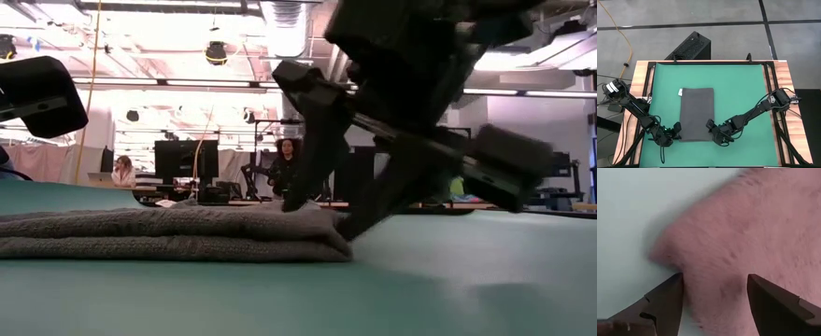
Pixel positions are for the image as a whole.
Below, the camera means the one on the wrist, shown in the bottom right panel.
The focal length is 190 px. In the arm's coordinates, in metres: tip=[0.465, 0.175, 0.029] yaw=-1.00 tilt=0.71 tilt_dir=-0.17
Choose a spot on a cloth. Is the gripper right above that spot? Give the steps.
Cloth: pixel (753, 243)
Where the gripper would land: (705, 281)
Error right in the picture: about 0.038 m
Error up in the picture: about 0.027 m
Picture right, in the arm's axes = (cos(yaw), sin(yaw)) = (cos(-1.00), sin(-1.00)) = (0.540, -0.841)
Picture up, in the arm's axes = (-sin(yaw), cos(yaw)) = (0.841, 0.540)
Move = error right * picture right + error up * picture up = 0.038 * (0.540, -0.841) + 0.027 * (0.841, 0.540) = (0.043, -0.017) m
Goal = tip + move = (0.465, 0.175) + (0.043, -0.017) = (0.508, 0.158) m
Distance to move = sqrt(0.043^2 + (-0.017)^2) = 0.046 m
Lined up (within 0.02 m)? 0.046 >= 0.02, so no
